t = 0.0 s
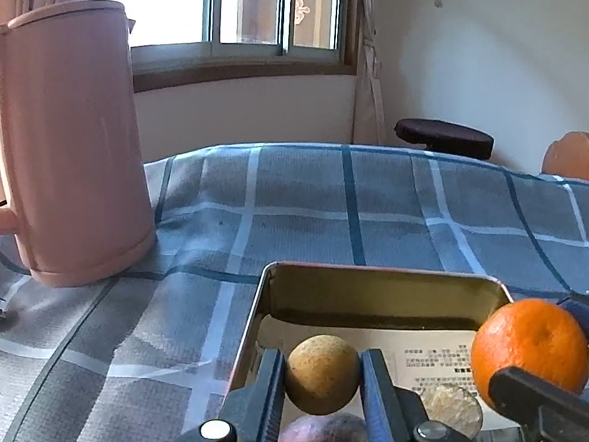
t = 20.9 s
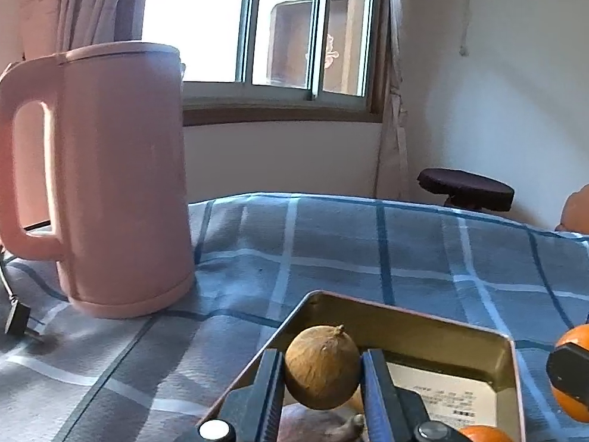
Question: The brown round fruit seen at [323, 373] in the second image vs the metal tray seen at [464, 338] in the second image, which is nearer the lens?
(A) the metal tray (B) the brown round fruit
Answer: B

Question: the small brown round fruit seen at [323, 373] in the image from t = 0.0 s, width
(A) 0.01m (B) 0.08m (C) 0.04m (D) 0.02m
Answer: D

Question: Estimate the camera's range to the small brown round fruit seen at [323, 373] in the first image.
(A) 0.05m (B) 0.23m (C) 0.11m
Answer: C

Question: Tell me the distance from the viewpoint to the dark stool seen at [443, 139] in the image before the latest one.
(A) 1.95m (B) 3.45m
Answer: A

